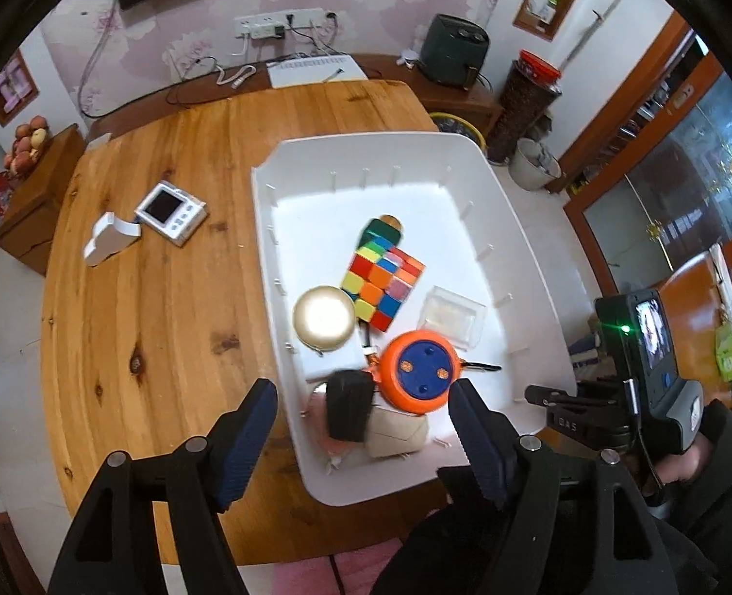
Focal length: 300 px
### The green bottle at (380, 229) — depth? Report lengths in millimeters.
295 millimeters

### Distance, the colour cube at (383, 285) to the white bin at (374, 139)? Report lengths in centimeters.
16.1 centimeters

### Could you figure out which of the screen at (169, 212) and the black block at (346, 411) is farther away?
the screen

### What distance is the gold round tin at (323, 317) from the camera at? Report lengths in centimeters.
24.6 centimeters

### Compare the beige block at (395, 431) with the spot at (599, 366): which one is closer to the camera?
the beige block at (395, 431)

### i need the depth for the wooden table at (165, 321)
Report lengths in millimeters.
266 millimeters

